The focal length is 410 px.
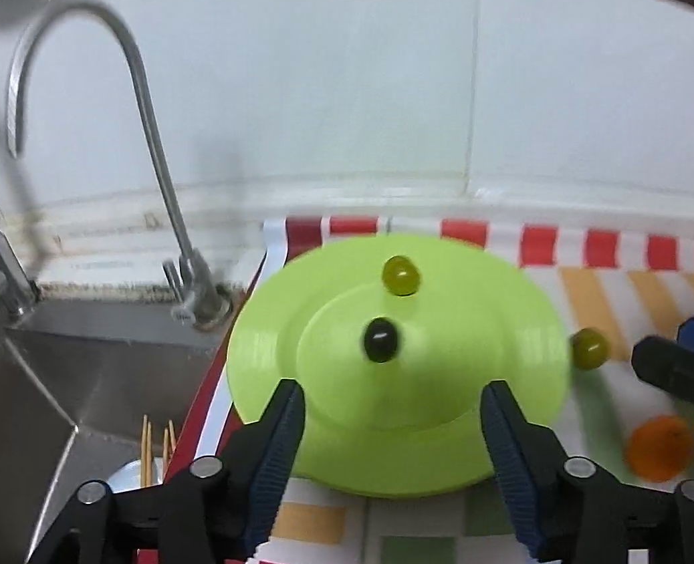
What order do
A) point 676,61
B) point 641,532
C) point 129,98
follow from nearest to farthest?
point 641,532, point 676,61, point 129,98

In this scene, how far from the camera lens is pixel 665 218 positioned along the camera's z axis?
0.312 m

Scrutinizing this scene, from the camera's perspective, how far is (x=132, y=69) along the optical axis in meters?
0.205

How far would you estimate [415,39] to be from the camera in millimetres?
269

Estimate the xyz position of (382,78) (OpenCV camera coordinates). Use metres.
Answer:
(0.024, -0.159, 0.292)

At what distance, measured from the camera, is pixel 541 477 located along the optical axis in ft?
0.233

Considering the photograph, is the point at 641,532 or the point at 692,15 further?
the point at 692,15

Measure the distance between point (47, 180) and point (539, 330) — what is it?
523mm

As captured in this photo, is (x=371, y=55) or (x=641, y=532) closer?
(x=641, y=532)

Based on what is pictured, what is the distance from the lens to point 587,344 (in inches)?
9.16

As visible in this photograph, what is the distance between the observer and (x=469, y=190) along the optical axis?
34.5cm

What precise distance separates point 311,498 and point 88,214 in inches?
15.27

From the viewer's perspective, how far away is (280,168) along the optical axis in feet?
1.159

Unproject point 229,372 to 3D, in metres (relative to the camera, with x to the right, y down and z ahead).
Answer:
(-0.074, 0.056, 0.246)

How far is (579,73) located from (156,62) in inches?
14.01

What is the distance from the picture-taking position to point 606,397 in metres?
0.221

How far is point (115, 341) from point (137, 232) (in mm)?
124

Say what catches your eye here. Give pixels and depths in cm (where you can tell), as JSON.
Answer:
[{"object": "steel sink", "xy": [30, 406]}, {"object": "green plate", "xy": [465, 313], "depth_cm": 28.6}]
